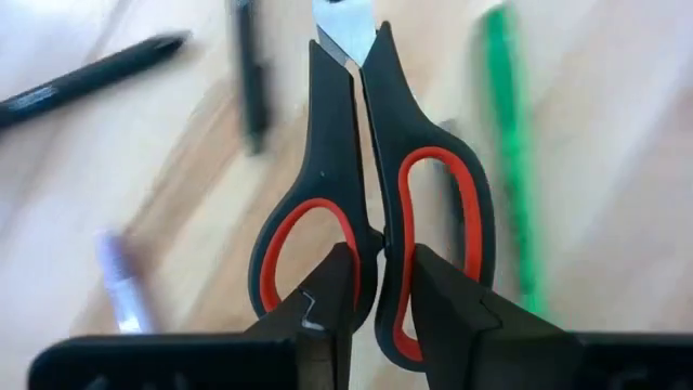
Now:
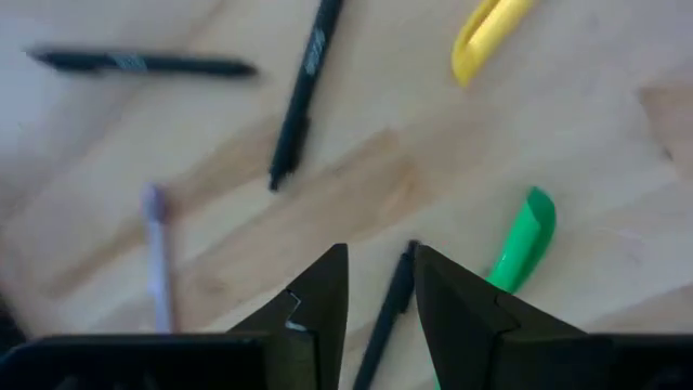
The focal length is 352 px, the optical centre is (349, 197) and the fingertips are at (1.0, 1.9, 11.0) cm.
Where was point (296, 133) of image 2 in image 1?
[256, 80]
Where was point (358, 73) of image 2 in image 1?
out of view
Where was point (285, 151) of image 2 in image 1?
[254, 105]
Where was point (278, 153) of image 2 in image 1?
[248, 110]
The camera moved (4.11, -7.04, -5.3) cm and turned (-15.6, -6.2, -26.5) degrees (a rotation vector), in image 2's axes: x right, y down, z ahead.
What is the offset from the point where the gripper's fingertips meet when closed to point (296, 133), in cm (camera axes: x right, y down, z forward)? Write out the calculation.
Match in image 1: (256, 80)
Lens distortion: small
Corrected for the turn = (256, 80) rotated by (15.6, 6.2, 26.5) degrees = (377, -61)
Parallax in y = -61 - 133 = -194 px
Pixels from centre = -61 - 197 = -258 px
Depth = (focal length · move down - pixels from centre · move ahead) / parallax = (352 · (-7.04) - (-258) · (-5.3)) / (-194) = (-2478.08 - 1367.4) / (-194) = -3845.48 / (-194) = 19.8 cm
Right of the camera = (x - centre x) · depth / focal length = (296 - 349) · 19.8 / 352 = -3.0 cm
Down from the camera = (y - centre y) · depth / focal length = (133 - 197) · 19.8 / 352 = -3.6 cm
From the fingertips = (right, down, depth) - fingertips = (-3.0, -3.6, 19.8) - (1.0, 1.9, 11.0) = (-4.0, -5.5, 8.8) cm
Between the fingers? no
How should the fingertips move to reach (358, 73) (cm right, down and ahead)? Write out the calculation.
Match in image 1: out of view, so can't triangulate
Depth by eye ≈ 19.0 cm
Right of the camera = (x - centre x) · depth / focal length = (358 - 349) · 19.0 / 352 = 0.5 cm
Down from the camera = (y - centre y) · depth / focal length = (73 - 197) · 19.0 / 352 = -6.7 cm
From the fingertips = (right, down, depth) - fingertips = (0.5, -6.7, 19.0) - (1.0, 1.9, 11.0) = (-0.5, -8.6, 8.0) cm
Between the fingers? no
